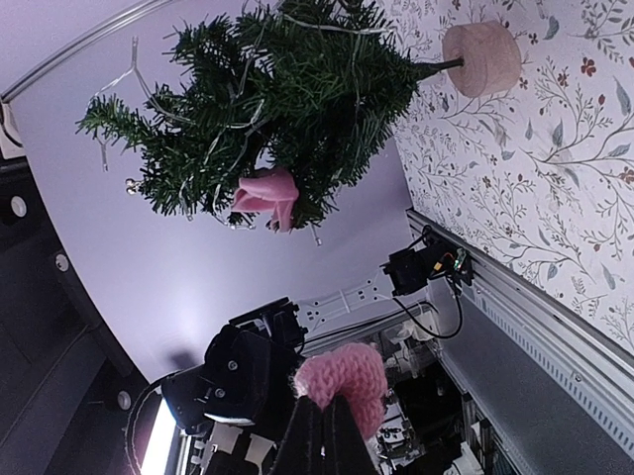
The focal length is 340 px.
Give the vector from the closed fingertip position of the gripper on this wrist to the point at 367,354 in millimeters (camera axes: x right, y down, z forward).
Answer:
(14, -15, 7)

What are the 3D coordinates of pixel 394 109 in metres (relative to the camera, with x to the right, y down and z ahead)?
(0.071, -0.117, 0.294)

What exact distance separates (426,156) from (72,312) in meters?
3.61

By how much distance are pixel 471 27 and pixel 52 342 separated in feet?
10.91

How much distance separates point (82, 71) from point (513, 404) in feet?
4.15

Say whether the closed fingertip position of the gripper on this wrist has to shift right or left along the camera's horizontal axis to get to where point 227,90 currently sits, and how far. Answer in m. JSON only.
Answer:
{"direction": "left", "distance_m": 0.071}

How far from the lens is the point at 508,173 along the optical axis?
14.93 inches

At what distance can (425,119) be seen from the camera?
1.824ft

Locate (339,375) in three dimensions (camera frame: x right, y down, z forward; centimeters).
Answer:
(0.6, 4.2, 9.4)

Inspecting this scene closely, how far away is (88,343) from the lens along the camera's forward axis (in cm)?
235.7

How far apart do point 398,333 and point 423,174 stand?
543mm

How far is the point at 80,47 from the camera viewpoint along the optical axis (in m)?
0.62

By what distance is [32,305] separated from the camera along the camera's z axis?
7.348 feet

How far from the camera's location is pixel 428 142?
58.5cm

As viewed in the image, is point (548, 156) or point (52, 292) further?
point (52, 292)

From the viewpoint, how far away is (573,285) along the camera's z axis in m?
0.31

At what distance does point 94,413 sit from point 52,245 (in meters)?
1.84

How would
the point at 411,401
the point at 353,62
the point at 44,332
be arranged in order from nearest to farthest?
the point at 353,62 < the point at 44,332 < the point at 411,401

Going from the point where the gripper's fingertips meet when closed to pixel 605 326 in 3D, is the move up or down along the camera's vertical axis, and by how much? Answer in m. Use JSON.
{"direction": "down", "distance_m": 0.047}

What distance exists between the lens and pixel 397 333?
1.00 meters

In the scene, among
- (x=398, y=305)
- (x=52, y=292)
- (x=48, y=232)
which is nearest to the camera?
(x=398, y=305)

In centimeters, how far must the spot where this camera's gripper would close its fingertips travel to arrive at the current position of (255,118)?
20.2

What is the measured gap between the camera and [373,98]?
269 millimetres

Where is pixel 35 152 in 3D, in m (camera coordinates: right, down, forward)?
(-0.773, -0.224, 0.677)

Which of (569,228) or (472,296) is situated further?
(472,296)

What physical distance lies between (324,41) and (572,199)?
284 mm

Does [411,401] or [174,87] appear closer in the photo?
[174,87]
